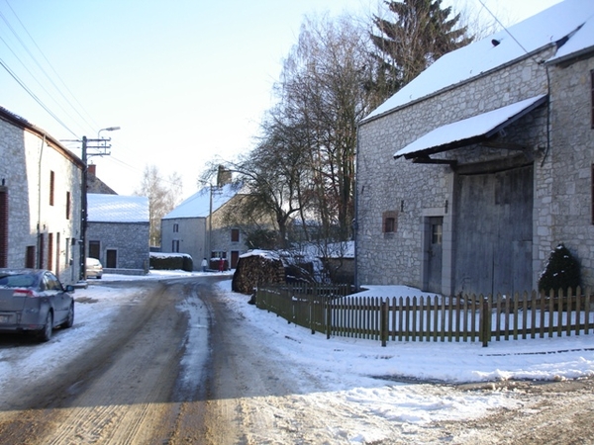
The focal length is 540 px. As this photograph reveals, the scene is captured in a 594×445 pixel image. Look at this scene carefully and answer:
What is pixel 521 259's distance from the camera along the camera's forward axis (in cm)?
1291

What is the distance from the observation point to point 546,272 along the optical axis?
11.1 meters

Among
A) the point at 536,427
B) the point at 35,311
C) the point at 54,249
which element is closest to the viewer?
the point at 536,427

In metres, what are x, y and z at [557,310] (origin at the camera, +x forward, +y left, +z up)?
(9.66, -4.64, -1.56)

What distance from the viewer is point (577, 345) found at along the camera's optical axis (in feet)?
29.1

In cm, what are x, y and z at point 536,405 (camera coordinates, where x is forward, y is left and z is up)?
(618, -271, -209)

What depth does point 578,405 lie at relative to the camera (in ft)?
20.0

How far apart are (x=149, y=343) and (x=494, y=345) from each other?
6600 millimetres

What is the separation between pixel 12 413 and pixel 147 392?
1599mm

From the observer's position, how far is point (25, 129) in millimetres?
18625

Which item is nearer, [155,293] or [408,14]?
[155,293]

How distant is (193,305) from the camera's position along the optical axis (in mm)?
19672

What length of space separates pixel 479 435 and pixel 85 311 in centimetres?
1441

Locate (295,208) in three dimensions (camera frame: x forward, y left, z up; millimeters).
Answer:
(34719, 95, 916)

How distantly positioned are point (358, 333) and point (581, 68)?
7.03 m

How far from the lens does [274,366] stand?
8.89 m

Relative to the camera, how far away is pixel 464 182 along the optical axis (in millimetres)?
14945

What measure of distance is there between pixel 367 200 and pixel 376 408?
14.2 metres

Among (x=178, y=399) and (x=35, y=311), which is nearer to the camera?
(x=178, y=399)

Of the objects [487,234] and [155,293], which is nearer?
[487,234]

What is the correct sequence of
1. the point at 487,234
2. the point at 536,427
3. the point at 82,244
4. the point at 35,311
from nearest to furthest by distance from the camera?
the point at 536,427
the point at 35,311
the point at 487,234
the point at 82,244

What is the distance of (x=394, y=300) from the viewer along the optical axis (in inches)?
390

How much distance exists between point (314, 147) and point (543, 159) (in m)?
19.7
